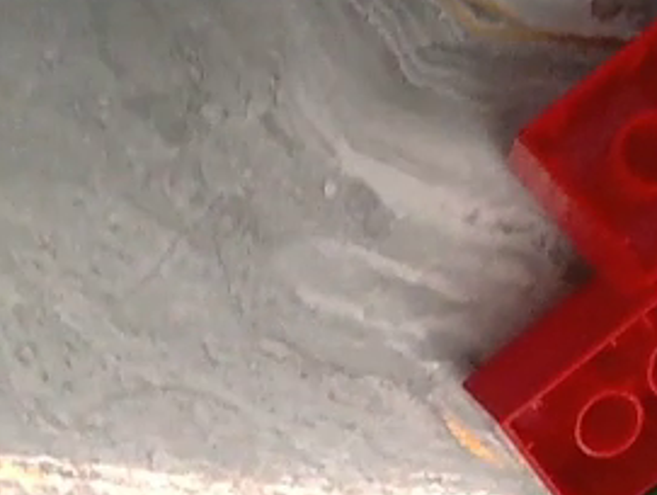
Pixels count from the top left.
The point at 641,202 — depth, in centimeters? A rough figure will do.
15
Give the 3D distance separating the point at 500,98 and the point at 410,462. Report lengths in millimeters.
71
